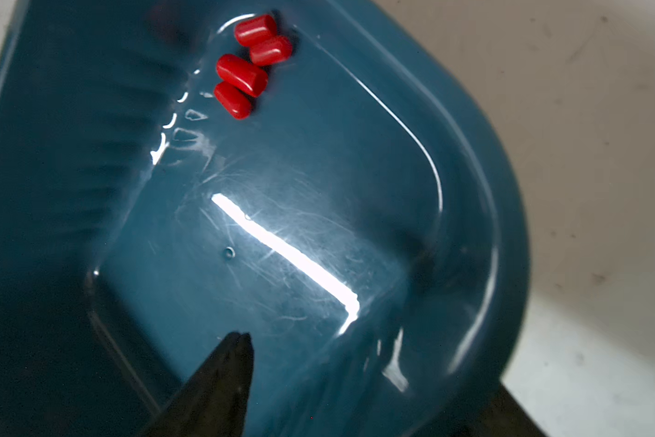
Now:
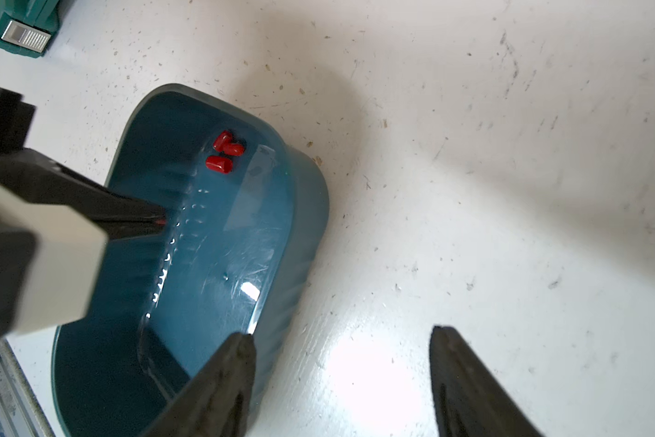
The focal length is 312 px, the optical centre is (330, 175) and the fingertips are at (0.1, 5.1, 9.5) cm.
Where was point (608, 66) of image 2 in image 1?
out of view
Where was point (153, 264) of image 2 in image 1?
[110, 195]
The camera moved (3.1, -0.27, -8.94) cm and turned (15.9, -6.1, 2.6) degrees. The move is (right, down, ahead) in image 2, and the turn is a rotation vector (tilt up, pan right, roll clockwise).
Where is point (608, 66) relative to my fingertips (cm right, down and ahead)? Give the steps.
Match in image 1: out of view, so can't triangulate
Estimated depth ≈ 15.9 cm
Right of the camera ≈ 14.2 cm
Down from the camera ≈ -5.2 cm
From the fingertips = (right, down, depth) - fingertips = (14.2, -5.2, 15.9) - (0.1, 5.1, 9.5) = (14.1, -10.3, 6.4) cm
Between the fingers? no
